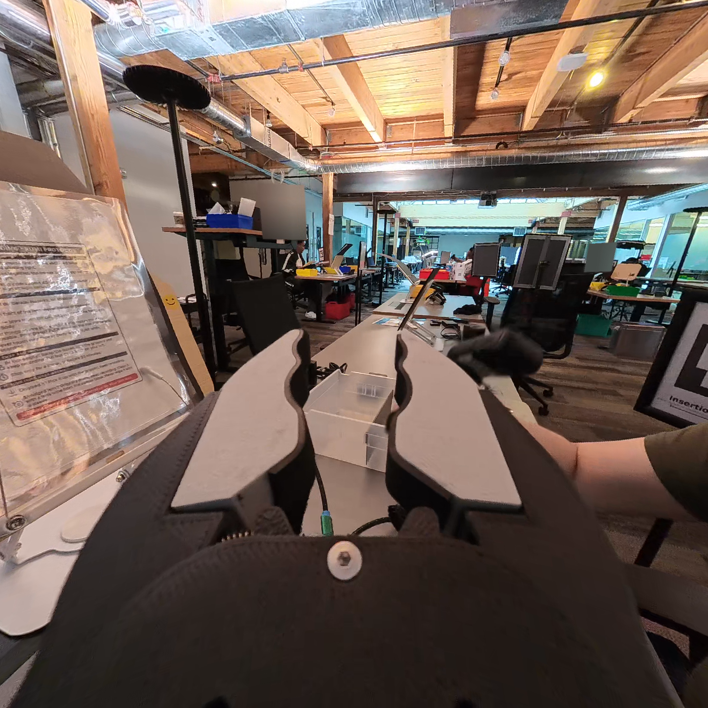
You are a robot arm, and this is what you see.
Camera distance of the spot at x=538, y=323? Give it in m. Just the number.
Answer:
2.01
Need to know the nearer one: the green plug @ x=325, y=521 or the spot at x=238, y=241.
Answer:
green plug @ x=325, y=521
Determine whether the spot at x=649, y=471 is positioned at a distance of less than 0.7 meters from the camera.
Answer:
Yep
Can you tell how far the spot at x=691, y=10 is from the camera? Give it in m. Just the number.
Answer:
2.85
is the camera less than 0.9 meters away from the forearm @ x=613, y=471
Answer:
Yep
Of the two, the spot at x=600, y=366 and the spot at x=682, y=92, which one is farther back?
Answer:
spot at x=682, y=92
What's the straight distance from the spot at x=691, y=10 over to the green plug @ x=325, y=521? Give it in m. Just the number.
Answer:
5.39
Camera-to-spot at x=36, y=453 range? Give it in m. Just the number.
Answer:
0.29
